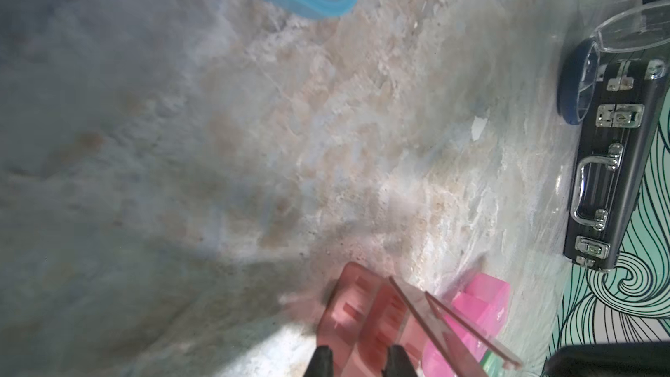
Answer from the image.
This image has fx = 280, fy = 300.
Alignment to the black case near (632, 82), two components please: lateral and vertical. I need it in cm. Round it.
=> right by 31 cm, up by 6 cm
